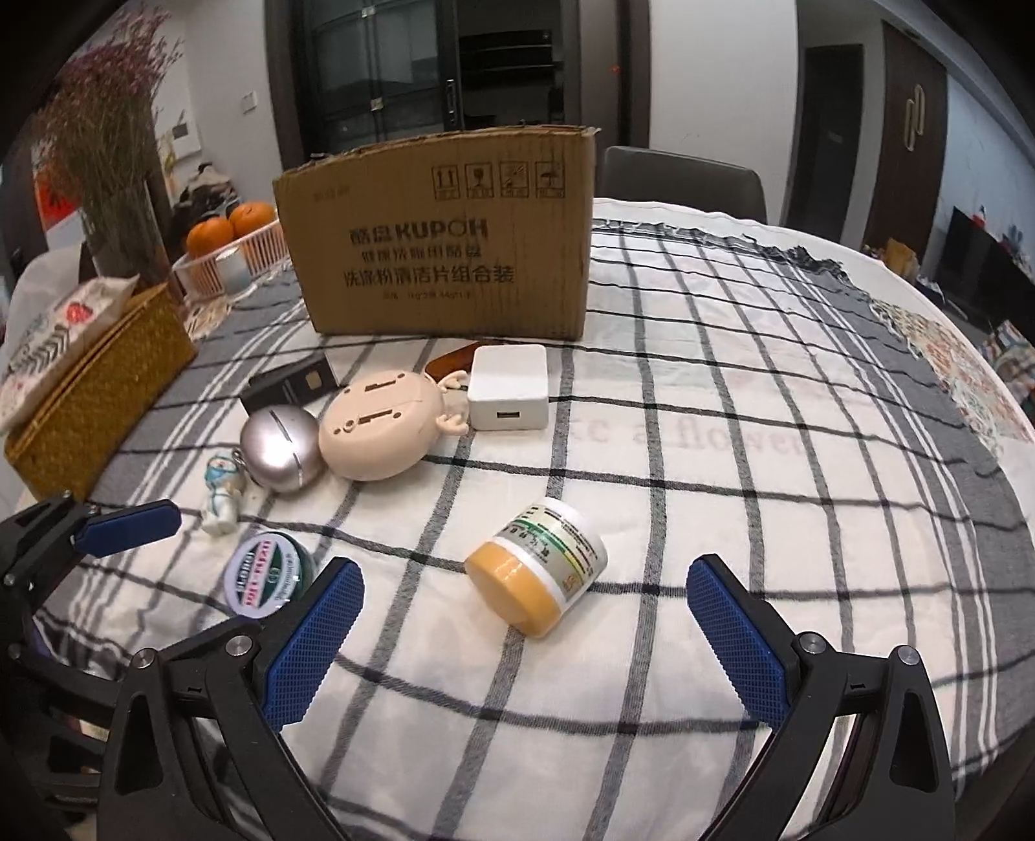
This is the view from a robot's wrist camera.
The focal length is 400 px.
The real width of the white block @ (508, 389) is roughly 43 millimeters.
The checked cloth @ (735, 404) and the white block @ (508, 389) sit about 147 millimeters from each other.
